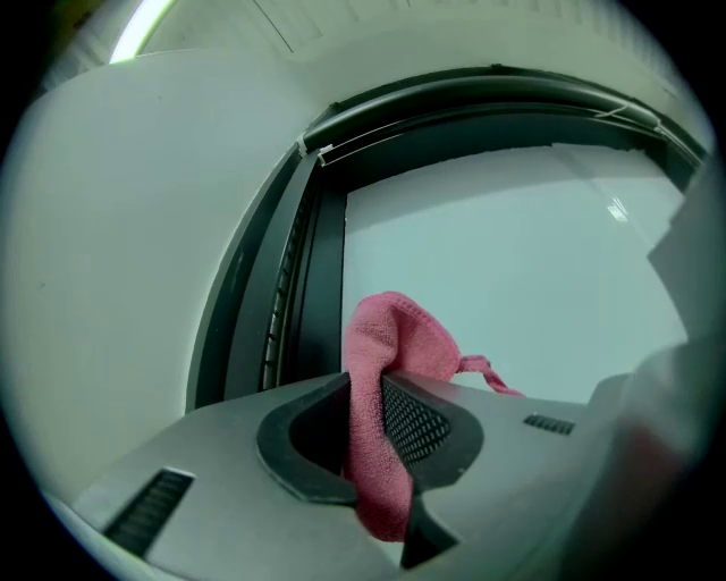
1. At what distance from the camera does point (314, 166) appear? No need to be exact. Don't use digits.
Seventeen centimetres
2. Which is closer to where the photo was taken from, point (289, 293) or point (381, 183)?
Point (289, 293)
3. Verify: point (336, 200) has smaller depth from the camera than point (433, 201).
Nope
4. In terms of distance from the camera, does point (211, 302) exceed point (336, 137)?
Nope
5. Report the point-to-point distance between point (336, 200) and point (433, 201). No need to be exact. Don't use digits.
Thirteen centimetres
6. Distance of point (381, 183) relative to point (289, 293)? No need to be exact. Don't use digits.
Twenty-three centimetres
